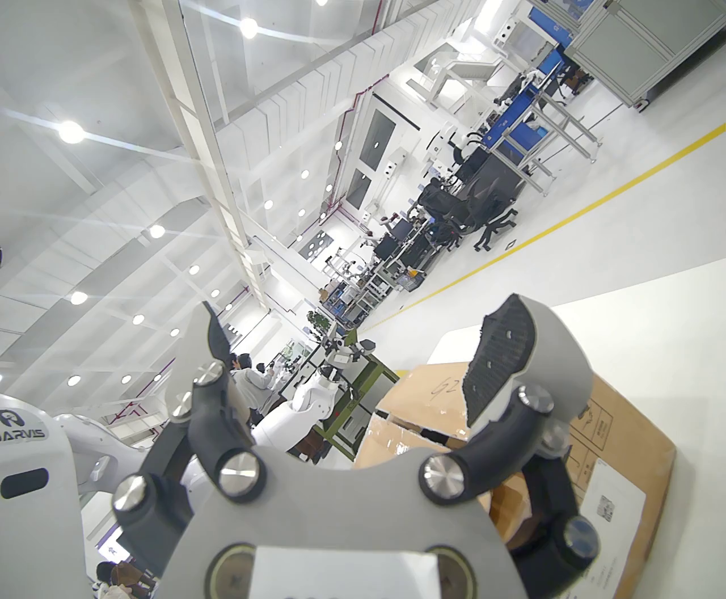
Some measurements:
The distance between the lens and the printed label at (x=616, y=498) is 0.2 m.
The 3D distance between the spot at (x=517, y=206) and the printed label at (x=616, y=498) comes to 4.2 m.
The spot at (x=517, y=206) appears at a camera distance of 3.5 m.
The distance from the camera to the spot at (x=459, y=37) is 5.1 m.
The spot at (x=488, y=271) appears at a camera distance of 2.9 m.
Taking depth into account, the spot at (x=556, y=152) and the spot at (x=459, y=37) are 3.8 m apart.
